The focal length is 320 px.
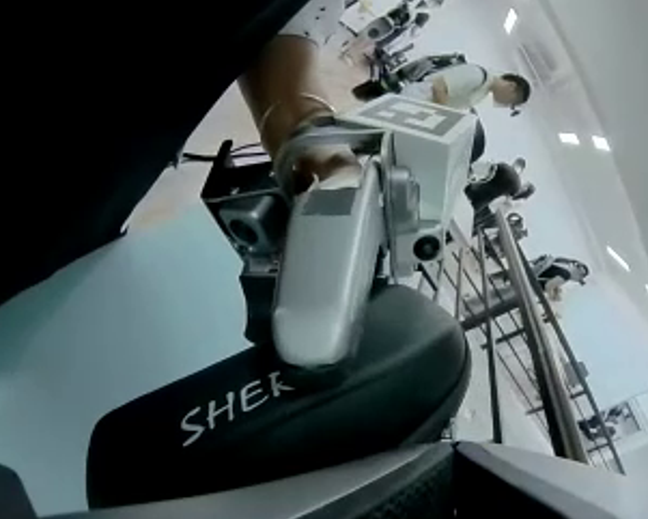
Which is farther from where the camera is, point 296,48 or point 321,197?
point 296,48

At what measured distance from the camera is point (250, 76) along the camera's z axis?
256mm

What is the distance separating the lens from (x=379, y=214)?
0.164 metres

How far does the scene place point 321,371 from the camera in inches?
3.84

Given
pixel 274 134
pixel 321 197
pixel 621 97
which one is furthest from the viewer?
pixel 621 97

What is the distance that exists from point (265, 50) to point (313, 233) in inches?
8.06

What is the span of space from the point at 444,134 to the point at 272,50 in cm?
16.8

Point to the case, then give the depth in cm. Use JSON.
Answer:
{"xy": [276, 412], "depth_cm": 9.5}

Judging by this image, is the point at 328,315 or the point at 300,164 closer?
the point at 328,315

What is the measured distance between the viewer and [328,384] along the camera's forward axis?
98mm

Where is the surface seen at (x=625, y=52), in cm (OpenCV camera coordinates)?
(234.2, -191.4, 172.4)

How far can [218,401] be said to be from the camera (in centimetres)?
10.3

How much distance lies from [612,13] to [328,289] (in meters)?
3.477

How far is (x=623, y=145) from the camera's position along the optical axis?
202.7 cm

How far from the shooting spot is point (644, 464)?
285.5 centimetres

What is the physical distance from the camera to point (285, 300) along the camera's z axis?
10.6 cm

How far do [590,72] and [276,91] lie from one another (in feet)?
10.631

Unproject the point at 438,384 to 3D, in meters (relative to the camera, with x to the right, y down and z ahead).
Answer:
(0.038, 0.045, 0.107)
